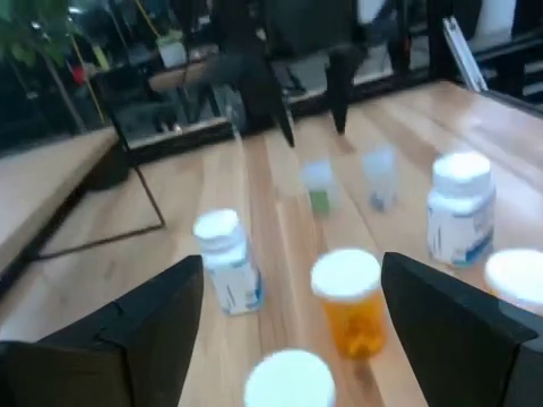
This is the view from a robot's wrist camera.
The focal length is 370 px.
Between the spot at pixel (470,329) and the spot at pixel (131,80), the one more in the foreground is the spot at pixel (470,329).
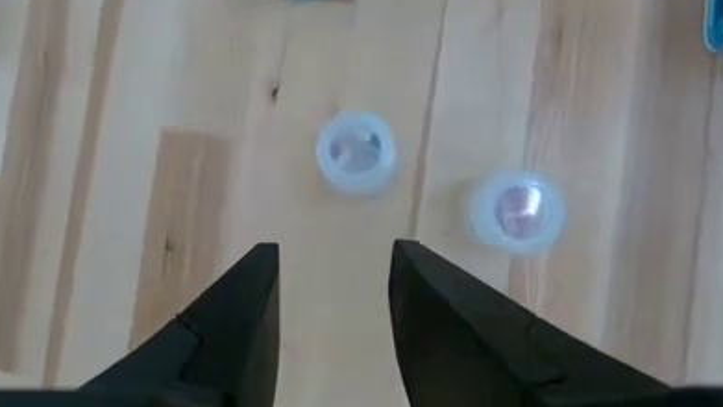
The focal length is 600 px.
Between the spot at pixel (259,293) and the spot at pixel (575,158), the one more in the foreground is the spot at pixel (259,293).
